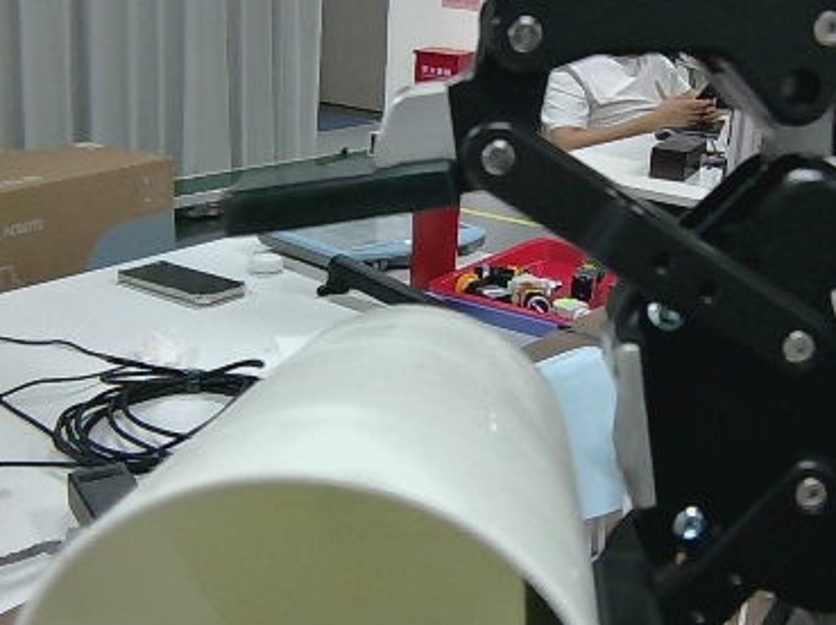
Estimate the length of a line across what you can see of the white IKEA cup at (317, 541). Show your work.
Physical size: about 6.9 cm
Edge pixels: (67, 551), (583, 532)
Size in pixels = sqrt((583 - 67)^2 + (551 - 532)^2) = 516 px
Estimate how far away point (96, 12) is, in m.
3.89
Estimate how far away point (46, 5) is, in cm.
372.0
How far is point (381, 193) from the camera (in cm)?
16.5
